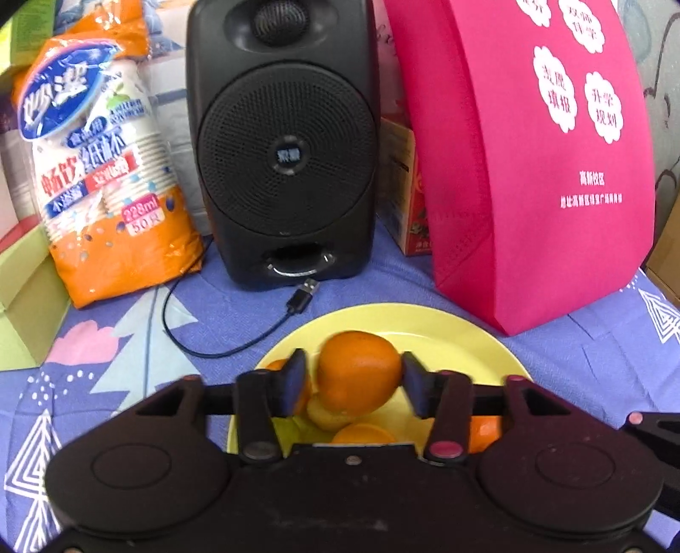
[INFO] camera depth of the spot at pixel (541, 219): 184 mm
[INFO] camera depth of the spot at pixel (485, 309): 188 mm
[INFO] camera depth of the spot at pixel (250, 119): 167 mm
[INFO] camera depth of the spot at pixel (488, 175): 155 mm
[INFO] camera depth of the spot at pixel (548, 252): 195 mm
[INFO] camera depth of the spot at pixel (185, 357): 198 mm
